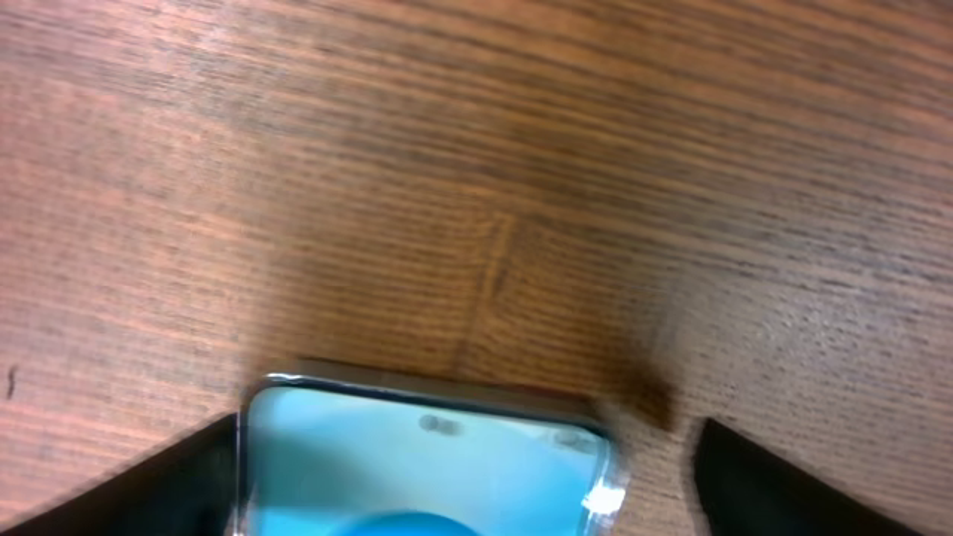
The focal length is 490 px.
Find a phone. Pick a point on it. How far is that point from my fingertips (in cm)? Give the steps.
Where the fingertips would meet: at (472, 440), depth ≈ 9.5 cm
Phone: at (384, 453), depth ≈ 8.9 cm
Forward = object depth - fingertip depth = 8.9 - 9.5 = -0.6 cm
Right of the fingertips ≈ -1.6 cm
Down from the fingertips ≈ 0.0 cm
Distance = √(forward² + right² + down²) = √((-0.6)² + (-1.6)² + 0.0²) = 1.7 cm
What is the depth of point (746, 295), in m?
0.10
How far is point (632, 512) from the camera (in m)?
0.11
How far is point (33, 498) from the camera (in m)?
0.10
